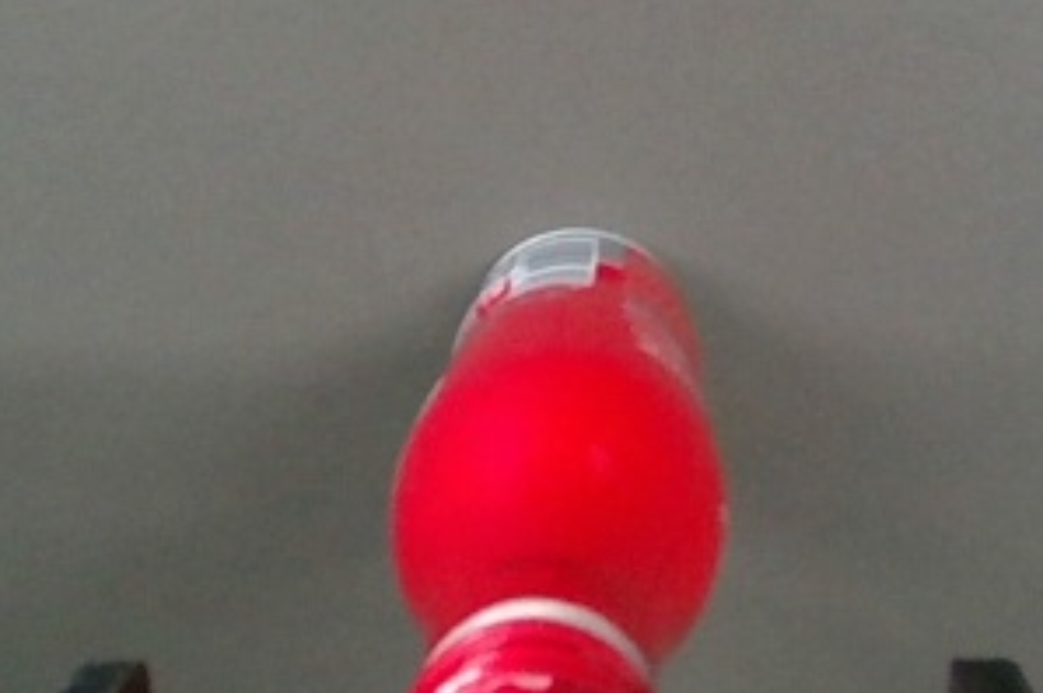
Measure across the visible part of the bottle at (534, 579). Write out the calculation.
Real span ≈ 4.4 cm
Edges: (400, 579), (712, 579)
Apparent span = 712 - 400 = 312 px
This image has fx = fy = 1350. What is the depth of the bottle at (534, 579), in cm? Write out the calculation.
Distance from the camera = focal length · real span / apparent span = 1350 · 4.4 / 312 = 19.0 cm
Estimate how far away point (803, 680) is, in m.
0.331
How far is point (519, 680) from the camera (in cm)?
13.6
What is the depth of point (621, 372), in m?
0.206
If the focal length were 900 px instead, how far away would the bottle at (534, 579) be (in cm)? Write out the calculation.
Distance from the camera = focal length · real span / apparent span = 900 · 4.4 / 312 = 12.7 cm
